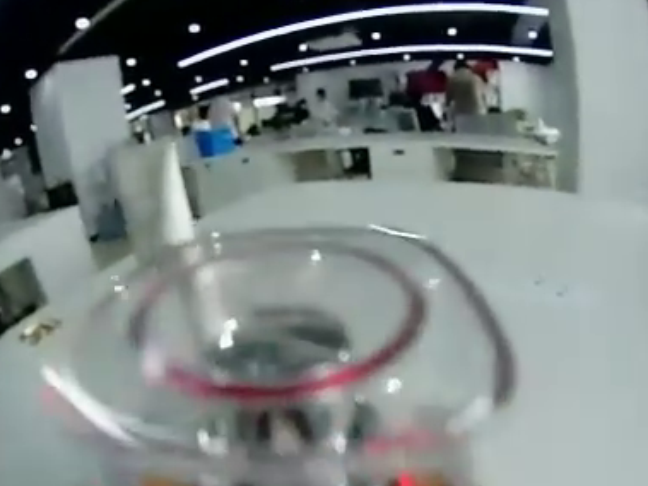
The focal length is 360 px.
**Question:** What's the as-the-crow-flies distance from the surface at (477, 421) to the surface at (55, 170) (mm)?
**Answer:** Best guess: 4985 mm.

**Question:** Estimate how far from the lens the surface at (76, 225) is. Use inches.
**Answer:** Around 64.6 in.

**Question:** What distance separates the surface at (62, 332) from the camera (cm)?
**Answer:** Approximately 36.7 cm.

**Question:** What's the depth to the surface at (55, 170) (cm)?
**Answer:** 357.5 cm or so.

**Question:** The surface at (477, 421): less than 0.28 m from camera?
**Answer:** yep

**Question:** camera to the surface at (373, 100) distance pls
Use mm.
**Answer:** Its depth is about 5333 mm.

